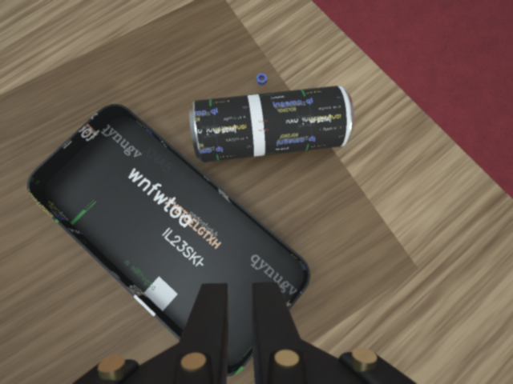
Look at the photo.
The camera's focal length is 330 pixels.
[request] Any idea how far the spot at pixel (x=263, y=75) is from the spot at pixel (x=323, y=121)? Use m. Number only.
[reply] 0.095
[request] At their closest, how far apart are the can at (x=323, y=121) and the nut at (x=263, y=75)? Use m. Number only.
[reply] 0.032
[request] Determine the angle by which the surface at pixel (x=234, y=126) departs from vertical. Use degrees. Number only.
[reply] 68
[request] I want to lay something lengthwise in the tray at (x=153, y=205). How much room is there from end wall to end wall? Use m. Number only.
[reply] 0.232
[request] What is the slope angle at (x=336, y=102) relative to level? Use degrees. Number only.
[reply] 0
